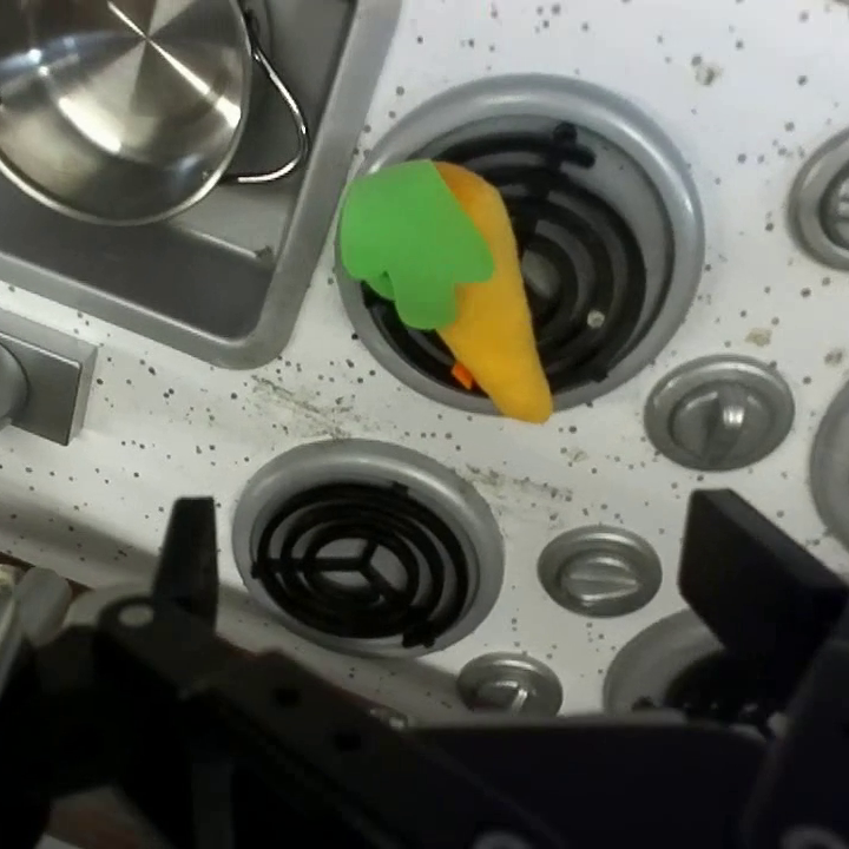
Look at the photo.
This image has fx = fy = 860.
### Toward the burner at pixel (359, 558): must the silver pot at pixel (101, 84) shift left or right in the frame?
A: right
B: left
A

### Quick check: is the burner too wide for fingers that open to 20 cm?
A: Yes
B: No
B

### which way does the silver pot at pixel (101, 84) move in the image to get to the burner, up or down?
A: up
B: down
B

